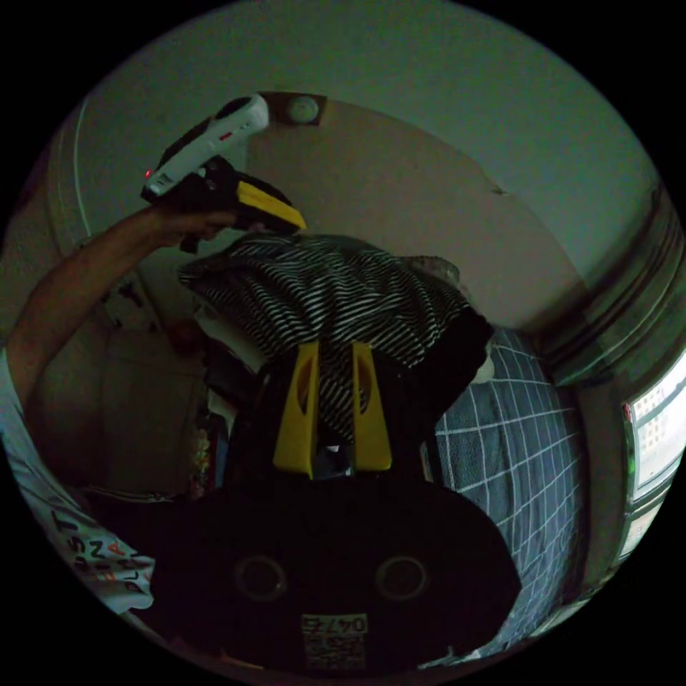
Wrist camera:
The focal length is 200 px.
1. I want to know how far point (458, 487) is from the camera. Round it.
62 cm
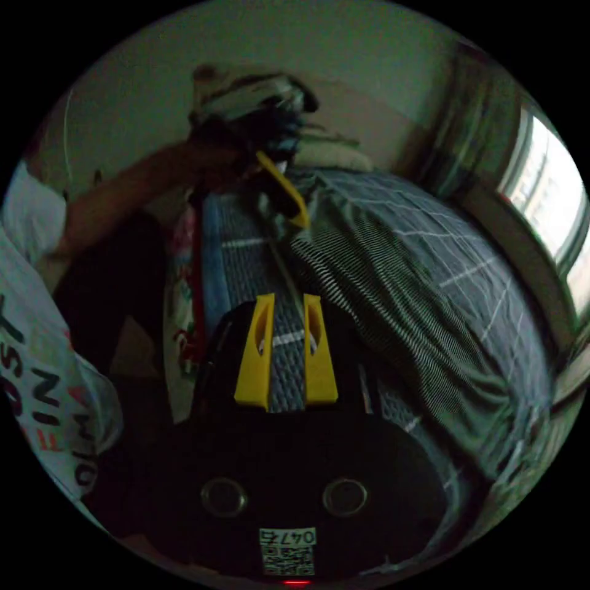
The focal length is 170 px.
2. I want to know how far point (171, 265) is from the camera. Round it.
31 cm
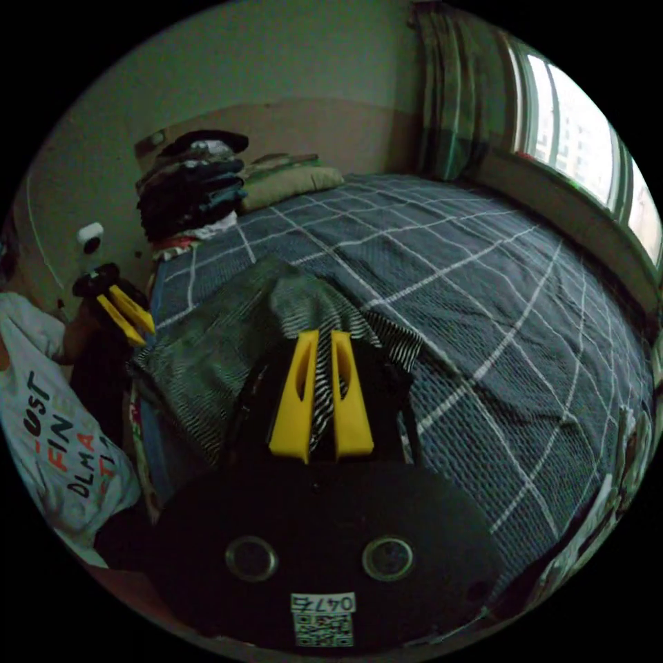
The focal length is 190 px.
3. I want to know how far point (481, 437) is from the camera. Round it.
28 cm
